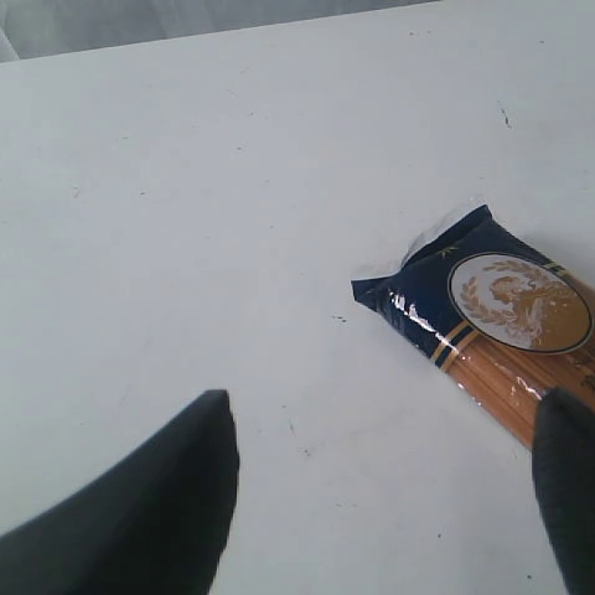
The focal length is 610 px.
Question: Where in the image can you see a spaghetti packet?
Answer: <564, 360>

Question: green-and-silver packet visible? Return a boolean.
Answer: false

